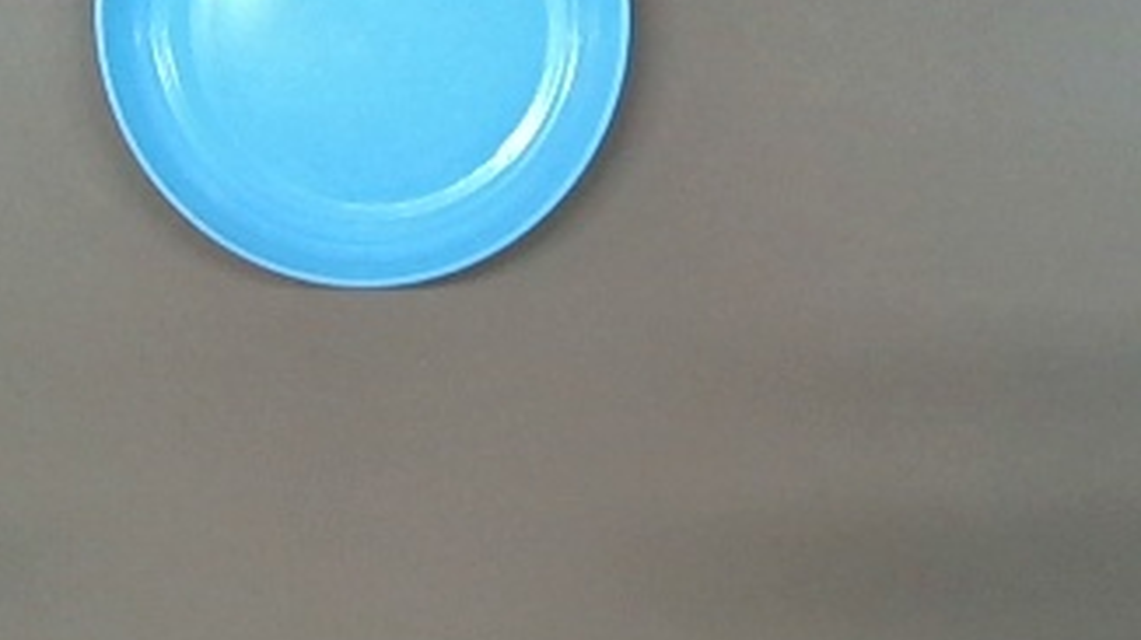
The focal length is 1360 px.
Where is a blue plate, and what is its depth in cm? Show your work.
Position in the image: (369, 15)
Opposite edges: (92, 17), (631, 17)
Apparent span = 631 - 92 = 539 px
True span ≈ 20.3 cm
Distance from the camera = focal length * true span / apparent span = 1360 * 20.3 / 539 = 51.2 cm
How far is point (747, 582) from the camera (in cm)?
56.1
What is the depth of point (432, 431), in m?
0.553
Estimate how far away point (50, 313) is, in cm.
54.7
